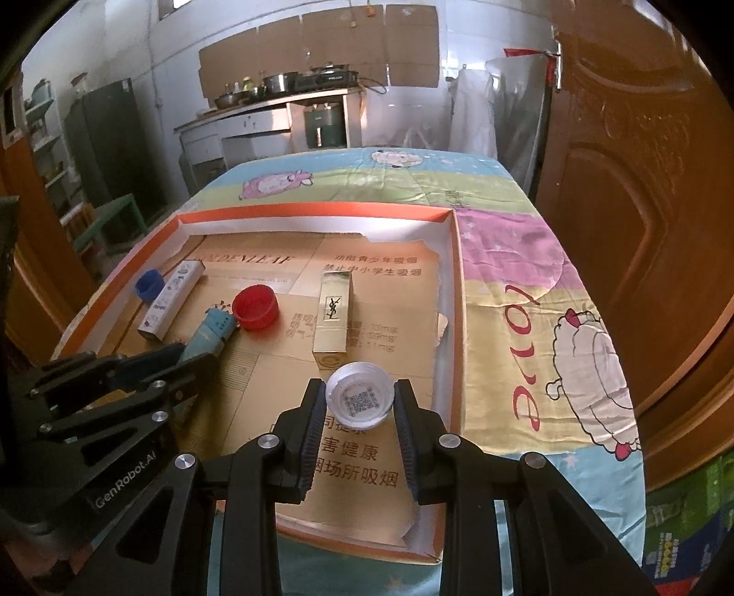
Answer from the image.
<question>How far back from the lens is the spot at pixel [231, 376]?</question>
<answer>15.4 cm</answer>
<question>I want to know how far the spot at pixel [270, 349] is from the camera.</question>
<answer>16.5 cm</answer>
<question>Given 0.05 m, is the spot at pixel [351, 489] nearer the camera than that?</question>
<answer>no</answer>
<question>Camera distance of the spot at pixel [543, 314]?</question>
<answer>17.3 cm</answer>
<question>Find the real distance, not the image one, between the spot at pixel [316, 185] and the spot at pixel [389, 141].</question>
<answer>172.3 cm</answer>
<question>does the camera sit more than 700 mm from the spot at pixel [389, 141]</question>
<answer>yes</answer>
